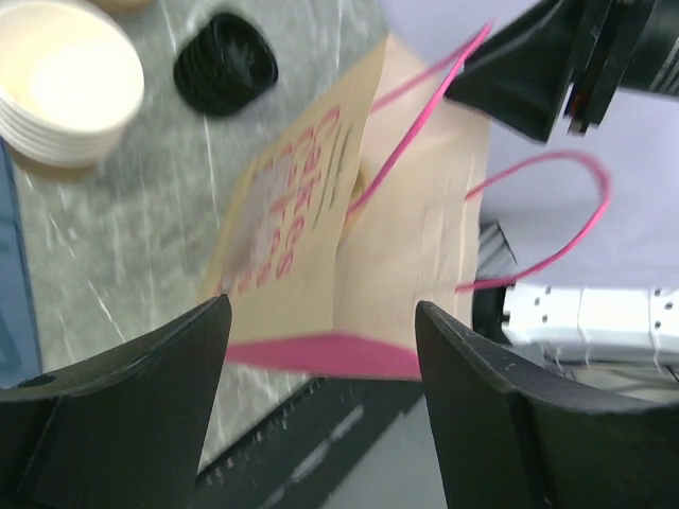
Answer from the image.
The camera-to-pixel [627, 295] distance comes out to 427 mm.
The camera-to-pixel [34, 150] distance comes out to 280 mm.
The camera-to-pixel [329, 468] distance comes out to 483 mm.
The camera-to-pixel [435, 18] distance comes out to 696 mm.
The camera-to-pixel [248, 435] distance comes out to 440 mm.
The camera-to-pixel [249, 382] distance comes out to 451 mm.
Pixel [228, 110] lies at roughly 456 mm from the camera.
